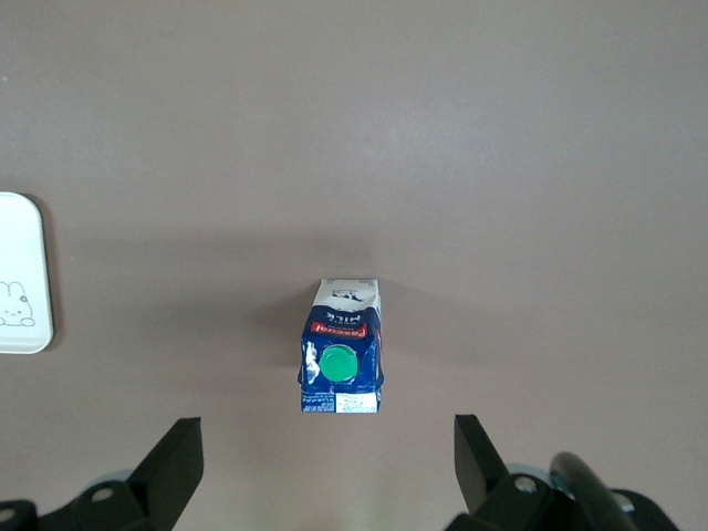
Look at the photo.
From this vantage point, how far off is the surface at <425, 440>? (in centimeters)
61.6 cm.
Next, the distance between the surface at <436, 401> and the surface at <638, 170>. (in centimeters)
40.2 cm.
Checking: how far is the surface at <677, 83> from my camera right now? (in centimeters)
51.9 cm.
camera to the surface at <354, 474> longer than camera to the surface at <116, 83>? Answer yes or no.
Yes.
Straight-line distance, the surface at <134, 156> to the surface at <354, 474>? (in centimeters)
53.5 cm.
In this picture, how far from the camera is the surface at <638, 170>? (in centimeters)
54.0 cm.
